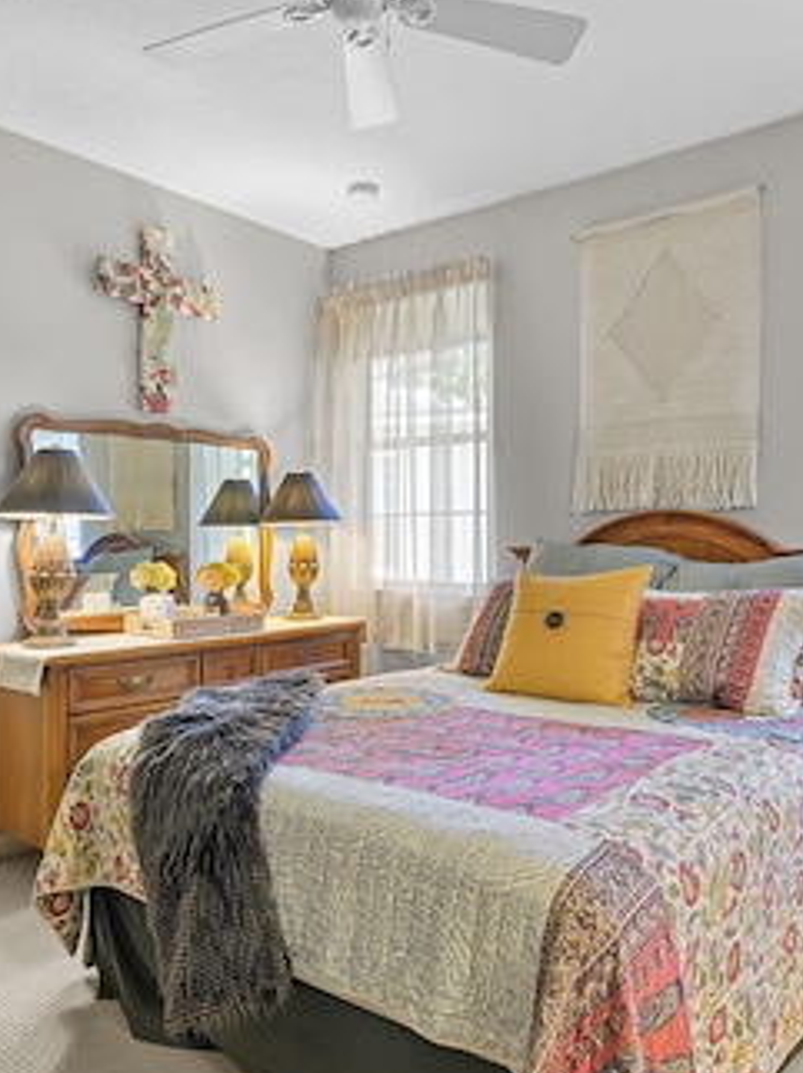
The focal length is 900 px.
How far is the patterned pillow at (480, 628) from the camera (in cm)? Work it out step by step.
Endpoints: (504, 579), (470, 676)
Physical span: about 36.9 cm
Apparent span = sqrt((504 - 470)^2 + (676 - 579)^2) = 103 px
Distance from the camera = focal length * physical span / apparent span = 900 * 36.9 / 103 = 322.4 cm
